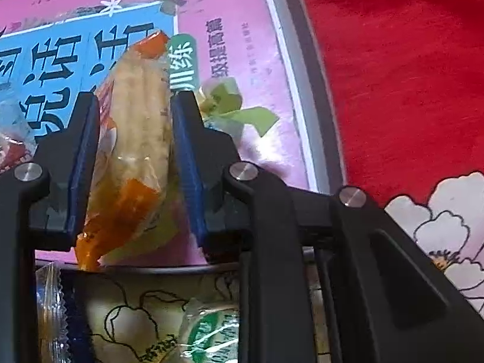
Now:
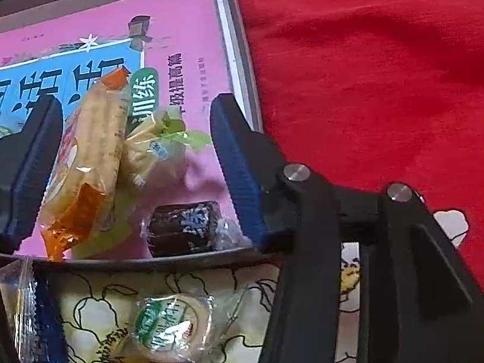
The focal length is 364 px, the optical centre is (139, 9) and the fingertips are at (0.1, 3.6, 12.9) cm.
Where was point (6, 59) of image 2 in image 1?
[15, 24]
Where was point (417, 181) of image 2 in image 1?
out of view
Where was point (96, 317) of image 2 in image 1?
[131, 329]
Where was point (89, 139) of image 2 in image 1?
[129, 119]
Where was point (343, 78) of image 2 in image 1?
[402, 50]
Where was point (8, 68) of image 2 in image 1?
[18, 34]
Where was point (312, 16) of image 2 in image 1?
out of view
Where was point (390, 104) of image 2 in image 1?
[452, 79]
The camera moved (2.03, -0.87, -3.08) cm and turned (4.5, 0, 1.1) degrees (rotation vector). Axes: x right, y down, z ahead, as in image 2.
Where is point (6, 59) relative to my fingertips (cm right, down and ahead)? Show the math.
Same point in image 1: (15, 24)
Lens distortion: small
Corrected for the turn = (15, 24) rotated by (-4.5, 0, -1.1) degrees = (15, 55)
Parallax in x = 15 − 6 = 9 px, too small to triangulate
Estimated depth ≈ 30.6 cm
Right of the camera ≈ -11.8 cm
Down from the camera ≈ 4.5 cm
From the fingertips = (right, down, depth) − fingertips = (-11.8, 4.5, 30.6) − (0.1, 3.6, 12.9) = (-11.9, 0.9, 17.7) cm
Between the fingers? no
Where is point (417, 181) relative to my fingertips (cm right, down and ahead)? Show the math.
Same point in image 1: out of view, so can't triangulate
Estimated depth ≈ 11.4 cm
Right of the camera ≈ 12.6 cm
Down from the camera ≈ 7.8 cm
From the fingertips = (right, down, depth) − fingertips = (12.6, 7.8, 11.4) − (0.1, 3.6, 12.9) = (12.5, 4.2, -1.5) cm
Between the fingers? no
